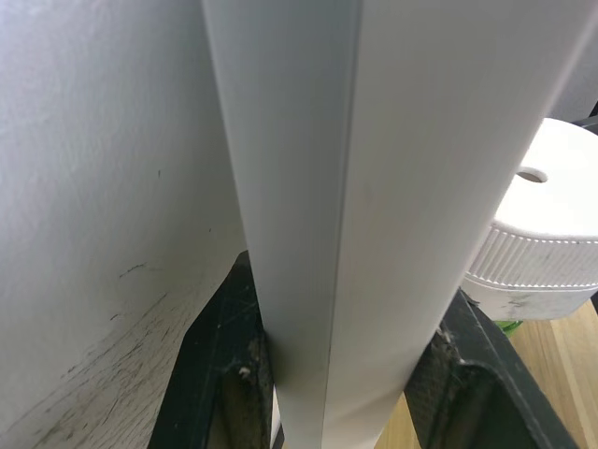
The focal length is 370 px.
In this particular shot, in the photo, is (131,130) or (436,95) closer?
(436,95)

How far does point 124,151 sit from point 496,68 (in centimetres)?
6.0

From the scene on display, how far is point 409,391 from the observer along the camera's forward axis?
0.073 metres

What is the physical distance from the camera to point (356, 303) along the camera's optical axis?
0.177 ft

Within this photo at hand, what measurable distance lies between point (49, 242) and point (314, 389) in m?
0.054

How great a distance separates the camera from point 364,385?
0.068 meters

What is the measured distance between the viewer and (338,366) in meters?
0.063

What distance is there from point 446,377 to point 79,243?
0.068m

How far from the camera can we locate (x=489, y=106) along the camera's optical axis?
0.130 feet

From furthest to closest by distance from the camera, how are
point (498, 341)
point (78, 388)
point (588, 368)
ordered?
point (588, 368) > point (78, 388) > point (498, 341)

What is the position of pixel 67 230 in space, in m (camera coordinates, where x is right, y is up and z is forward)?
(-0.041, -0.001, 0.065)

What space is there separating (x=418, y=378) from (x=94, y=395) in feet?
0.243

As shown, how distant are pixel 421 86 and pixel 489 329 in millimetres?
44

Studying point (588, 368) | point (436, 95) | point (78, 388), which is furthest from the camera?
point (588, 368)

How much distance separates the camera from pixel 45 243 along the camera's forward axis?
0.063 metres

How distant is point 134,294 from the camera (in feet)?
0.270

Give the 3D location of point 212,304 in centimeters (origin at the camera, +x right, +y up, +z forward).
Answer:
(-1.5, -1.5, 6.6)

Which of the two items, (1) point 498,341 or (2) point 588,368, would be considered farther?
(2) point 588,368

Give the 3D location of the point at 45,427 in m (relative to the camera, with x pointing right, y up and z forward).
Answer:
(-0.055, -0.044, 0.078)

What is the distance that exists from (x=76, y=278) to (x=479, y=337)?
7.3cm

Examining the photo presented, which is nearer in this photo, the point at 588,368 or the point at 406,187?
the point at 406,187

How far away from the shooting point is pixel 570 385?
0.352 m

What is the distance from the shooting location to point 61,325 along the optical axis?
7.1cm
